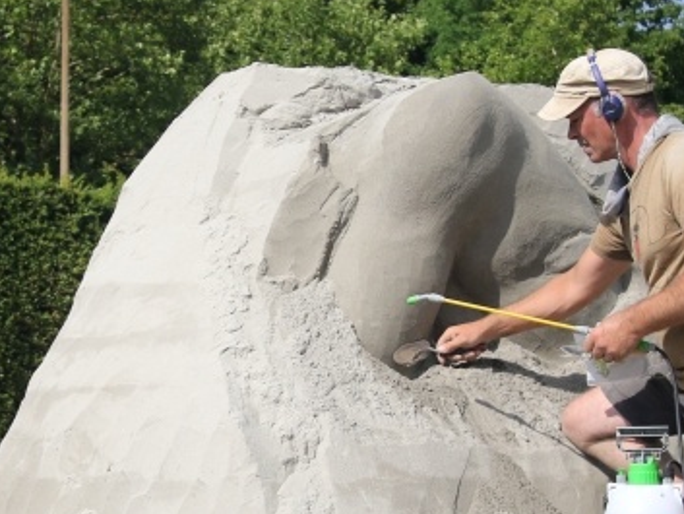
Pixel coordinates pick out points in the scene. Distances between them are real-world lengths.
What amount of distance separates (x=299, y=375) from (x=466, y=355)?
623mm

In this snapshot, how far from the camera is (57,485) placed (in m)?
4.75

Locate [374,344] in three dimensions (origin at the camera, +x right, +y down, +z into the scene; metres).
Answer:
(0.10, 0.29, 4.77)

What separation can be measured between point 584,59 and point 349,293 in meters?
1.09

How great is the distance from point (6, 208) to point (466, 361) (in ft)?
15.0

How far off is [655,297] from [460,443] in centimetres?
81

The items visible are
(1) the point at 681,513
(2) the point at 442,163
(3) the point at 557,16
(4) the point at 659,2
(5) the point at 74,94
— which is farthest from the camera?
(4) the point at 659,2

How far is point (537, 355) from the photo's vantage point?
5307mm

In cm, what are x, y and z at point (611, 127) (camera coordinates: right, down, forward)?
(78, -38, 430)

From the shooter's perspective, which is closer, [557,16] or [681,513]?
[681,513]

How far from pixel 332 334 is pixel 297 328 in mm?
128

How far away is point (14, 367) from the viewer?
852 cm

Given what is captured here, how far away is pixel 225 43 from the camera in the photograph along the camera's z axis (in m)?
21.3

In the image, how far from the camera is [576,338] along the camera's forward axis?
214 inches

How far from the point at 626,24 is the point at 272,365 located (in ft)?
83.8

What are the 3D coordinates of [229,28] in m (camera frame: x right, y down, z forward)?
(-1.78, -3.60, 22.71)

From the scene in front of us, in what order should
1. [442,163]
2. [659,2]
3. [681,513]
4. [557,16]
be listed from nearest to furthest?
[681,513] → [442,163] → [557,16] → [659,2]

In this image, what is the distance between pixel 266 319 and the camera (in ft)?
15.3

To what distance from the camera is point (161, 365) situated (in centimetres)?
468

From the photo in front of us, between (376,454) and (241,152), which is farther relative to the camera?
(241,152)

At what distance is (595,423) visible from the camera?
4.43 metres

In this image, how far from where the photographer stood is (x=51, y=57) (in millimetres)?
18732
